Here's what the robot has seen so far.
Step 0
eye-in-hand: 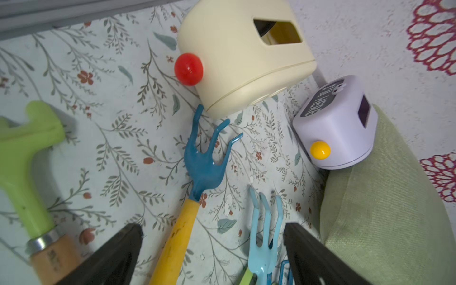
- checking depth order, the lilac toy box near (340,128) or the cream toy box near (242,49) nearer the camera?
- The cream toy box.
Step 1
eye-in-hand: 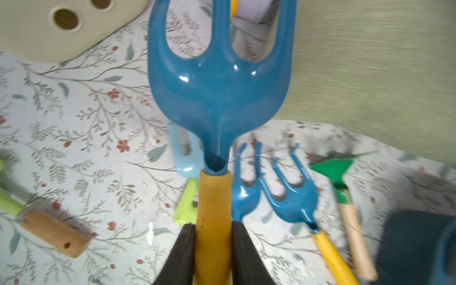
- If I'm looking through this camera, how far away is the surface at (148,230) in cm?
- Around 21.7 cm.
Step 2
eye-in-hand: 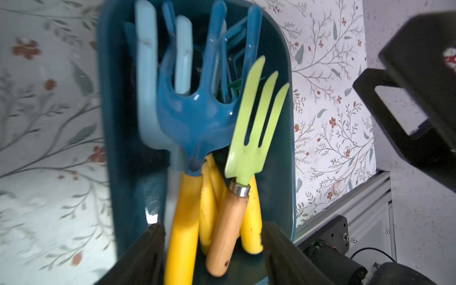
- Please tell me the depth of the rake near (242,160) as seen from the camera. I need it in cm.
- Around 13.8 cm.
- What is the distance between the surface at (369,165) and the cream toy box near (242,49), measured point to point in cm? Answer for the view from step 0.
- Around 30.4 cm.
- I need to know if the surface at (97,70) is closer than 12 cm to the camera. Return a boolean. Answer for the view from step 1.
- False
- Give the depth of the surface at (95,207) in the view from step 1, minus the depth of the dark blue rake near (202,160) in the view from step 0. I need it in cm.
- 3.0 cm.
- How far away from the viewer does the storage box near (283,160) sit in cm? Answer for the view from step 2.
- Around 17.4 cm.
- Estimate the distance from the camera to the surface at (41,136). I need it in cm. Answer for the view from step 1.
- Around 22.4 cm.
